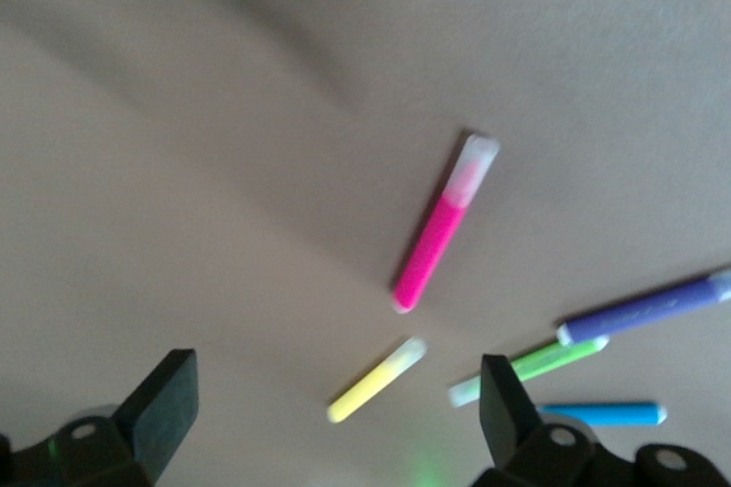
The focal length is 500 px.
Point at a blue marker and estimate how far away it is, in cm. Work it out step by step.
Pixel: (597, 414)
Endpoints: (554, 413), (666, 413)
Span in the image = 666 − 554 = 112 px
Real span ≈ 8.9 cm
Depth = focal length × real span / span in the image = 500 × 8.9 / 112 = 39.7 cm
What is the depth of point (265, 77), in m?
0.216
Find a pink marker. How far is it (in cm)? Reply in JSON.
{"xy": [477, 153], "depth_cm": 23.4}
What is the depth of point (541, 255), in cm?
29.2
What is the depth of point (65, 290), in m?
0.324
